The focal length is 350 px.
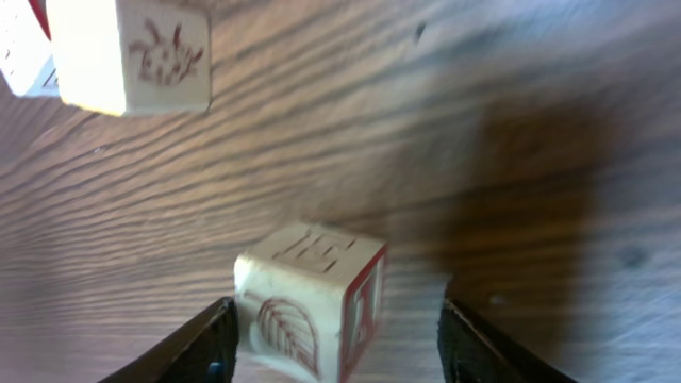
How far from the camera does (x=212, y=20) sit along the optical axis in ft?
0.347

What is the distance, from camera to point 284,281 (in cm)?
8.0

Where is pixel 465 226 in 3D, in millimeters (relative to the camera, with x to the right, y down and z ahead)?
(32, 9, 85)

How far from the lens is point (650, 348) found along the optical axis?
73mm

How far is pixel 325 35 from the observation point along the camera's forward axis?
0.296 ft

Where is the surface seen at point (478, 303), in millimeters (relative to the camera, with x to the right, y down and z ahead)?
(36, 29, 88)

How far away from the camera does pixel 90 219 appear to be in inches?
6.43

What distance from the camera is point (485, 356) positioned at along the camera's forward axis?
6.7 centimetres

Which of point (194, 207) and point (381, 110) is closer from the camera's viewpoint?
point (381, 110)

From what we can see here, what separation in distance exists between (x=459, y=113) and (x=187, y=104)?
80mm

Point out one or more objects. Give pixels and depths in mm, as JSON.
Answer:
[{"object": "wooden table", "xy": [480, 96], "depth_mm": 77}, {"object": "cream block", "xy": [306, 293], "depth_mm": 78}]

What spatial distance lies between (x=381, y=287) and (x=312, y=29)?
0.073 meters

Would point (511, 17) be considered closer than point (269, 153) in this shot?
Yes

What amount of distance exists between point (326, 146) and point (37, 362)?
0.276 m

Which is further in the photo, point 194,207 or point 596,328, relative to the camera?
point 194,207

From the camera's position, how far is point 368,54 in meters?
0.086

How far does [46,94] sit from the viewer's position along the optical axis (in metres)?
0.119

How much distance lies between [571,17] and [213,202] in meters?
0.113
